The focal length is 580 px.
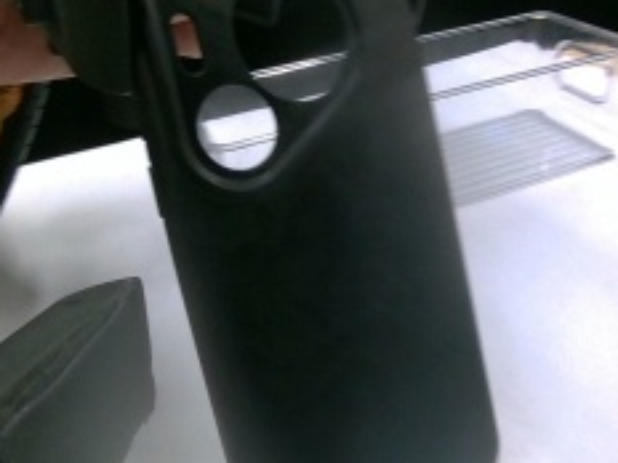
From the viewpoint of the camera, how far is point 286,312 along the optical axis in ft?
0.423

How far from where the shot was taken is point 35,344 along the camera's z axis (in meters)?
0.074

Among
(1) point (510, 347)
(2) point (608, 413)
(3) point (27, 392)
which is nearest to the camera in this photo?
(3) point (27, 392)

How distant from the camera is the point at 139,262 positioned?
13.60 inches

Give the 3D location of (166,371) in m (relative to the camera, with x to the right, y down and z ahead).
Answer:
(-0.063, 0.063, 0.264)

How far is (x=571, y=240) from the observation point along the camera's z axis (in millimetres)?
296

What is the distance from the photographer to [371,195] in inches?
5.38

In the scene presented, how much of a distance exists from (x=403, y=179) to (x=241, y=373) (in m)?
0.059

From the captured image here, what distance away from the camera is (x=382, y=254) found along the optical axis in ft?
0.452

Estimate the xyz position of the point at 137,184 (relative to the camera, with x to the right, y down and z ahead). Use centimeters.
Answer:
(-12.3, -3.3, 43.8)

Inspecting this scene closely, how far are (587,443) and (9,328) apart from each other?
281mm

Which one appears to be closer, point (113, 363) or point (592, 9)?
point (113, 363)

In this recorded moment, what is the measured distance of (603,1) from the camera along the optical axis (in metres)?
1.154

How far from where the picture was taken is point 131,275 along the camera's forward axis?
1.101 feet

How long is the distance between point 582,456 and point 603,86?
223 millimetres

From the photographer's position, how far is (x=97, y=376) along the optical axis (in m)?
0.078

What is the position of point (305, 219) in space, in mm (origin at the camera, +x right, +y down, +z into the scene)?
(0, -2, 130)

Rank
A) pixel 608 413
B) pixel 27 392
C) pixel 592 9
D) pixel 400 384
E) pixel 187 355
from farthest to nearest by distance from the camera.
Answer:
pixel 592 9 → pixel 187 355 → pixel 608 413 → pixel 400 384 → pixel 27 392

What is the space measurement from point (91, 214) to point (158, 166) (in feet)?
1.016

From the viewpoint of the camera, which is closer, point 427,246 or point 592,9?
point 427,246

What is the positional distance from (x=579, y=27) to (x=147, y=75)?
34.1 centimetres
